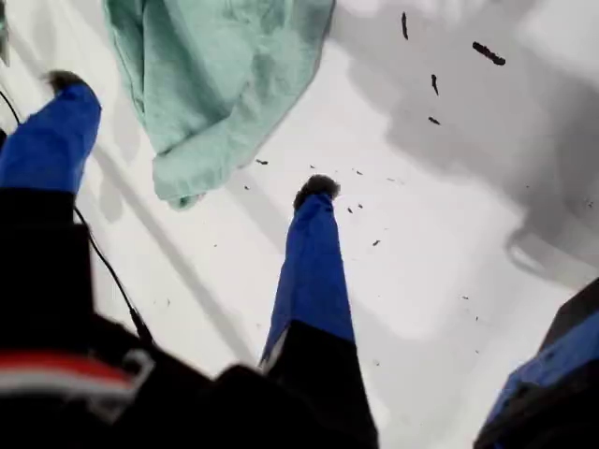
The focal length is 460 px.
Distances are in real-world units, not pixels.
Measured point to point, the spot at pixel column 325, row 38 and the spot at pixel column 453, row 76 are 6.6 centimeters apart.
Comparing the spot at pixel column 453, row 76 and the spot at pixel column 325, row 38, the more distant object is the spot at pixel column 325, row 38.
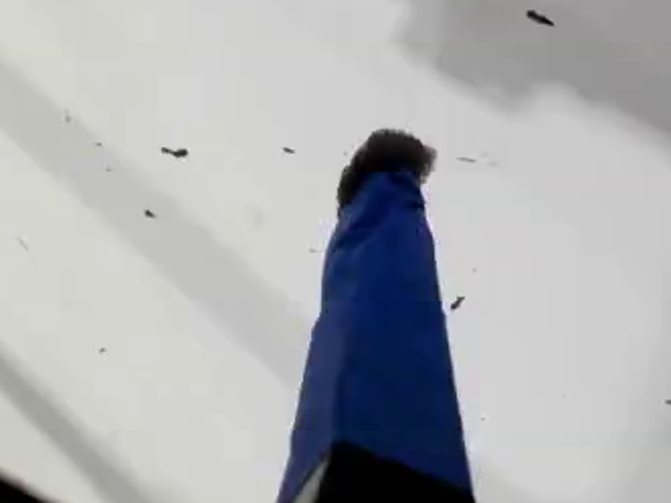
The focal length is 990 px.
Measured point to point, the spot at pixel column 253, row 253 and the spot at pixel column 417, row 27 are 8.9 centimeters apart.
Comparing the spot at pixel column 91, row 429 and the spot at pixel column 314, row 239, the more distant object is the spot at pixel column 91, row 429.
